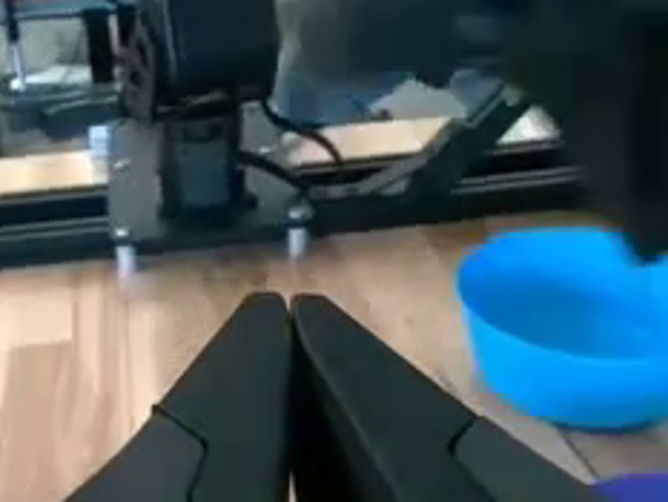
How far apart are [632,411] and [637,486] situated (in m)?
0.087

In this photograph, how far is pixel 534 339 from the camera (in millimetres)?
498

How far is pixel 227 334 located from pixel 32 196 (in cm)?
58.1

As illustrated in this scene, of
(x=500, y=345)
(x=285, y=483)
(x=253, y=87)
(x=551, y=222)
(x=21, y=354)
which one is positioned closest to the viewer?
(x=285, y=483)

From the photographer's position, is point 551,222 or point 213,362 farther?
point 551,222

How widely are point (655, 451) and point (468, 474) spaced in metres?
0.394

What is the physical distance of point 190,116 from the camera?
56.4 cm

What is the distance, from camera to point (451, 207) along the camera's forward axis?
24.84 inches

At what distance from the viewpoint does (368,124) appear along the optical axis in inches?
28.76

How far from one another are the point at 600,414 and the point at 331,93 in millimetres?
240

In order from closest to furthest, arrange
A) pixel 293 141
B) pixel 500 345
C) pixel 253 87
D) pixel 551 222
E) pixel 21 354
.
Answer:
1. pixel 500 345
2. pixel 21 354
3. pixel 253 87
4. pixel 551 222
5. pixel 293 141

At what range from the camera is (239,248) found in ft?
1.975

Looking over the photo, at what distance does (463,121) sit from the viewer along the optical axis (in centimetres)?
61.0

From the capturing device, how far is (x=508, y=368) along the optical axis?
17.28 inches

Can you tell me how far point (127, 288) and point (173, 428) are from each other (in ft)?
1.636

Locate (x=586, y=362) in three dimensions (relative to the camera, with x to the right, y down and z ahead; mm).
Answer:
(104, 46, 412)

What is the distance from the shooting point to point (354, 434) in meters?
0.077

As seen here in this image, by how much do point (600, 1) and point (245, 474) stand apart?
9.11 inches

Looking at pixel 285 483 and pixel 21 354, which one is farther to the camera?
pixel 21 354

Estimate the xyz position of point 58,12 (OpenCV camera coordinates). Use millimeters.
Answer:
(-477, -412, 1540)

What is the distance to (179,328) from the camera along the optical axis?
51.9cm

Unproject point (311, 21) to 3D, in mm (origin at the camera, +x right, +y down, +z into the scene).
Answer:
(-7, -64, 258)
